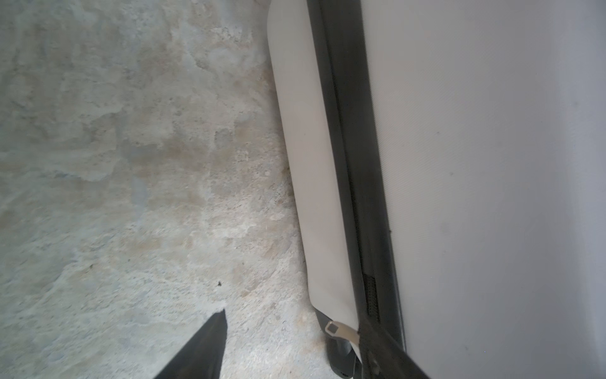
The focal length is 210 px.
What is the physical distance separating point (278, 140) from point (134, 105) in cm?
12.9

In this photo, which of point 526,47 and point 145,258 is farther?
point 145,258

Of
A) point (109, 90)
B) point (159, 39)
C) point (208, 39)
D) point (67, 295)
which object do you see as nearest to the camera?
point (67, 295)

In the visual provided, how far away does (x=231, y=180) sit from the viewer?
205 mm

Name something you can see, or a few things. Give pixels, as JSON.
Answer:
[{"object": "black zipper band", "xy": [347, 164]}]

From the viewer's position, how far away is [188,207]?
0.183 m

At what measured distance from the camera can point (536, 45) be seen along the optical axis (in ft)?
0.208

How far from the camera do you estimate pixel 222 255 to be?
195mm

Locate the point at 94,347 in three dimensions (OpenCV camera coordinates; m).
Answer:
(-0.137, 0.095, 0.145)

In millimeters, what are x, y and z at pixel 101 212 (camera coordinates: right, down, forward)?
(-138, 8, 153)

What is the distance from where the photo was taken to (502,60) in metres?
0.068

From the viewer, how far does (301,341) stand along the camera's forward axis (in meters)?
0.232

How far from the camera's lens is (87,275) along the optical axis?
0.481 feet

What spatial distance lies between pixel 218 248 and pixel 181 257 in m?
0.030

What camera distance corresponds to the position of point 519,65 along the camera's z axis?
2.59 inches

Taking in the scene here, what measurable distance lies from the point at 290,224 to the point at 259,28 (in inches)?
8.08

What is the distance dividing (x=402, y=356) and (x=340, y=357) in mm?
201

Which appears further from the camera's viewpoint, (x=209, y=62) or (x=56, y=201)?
(x=209, y=62)
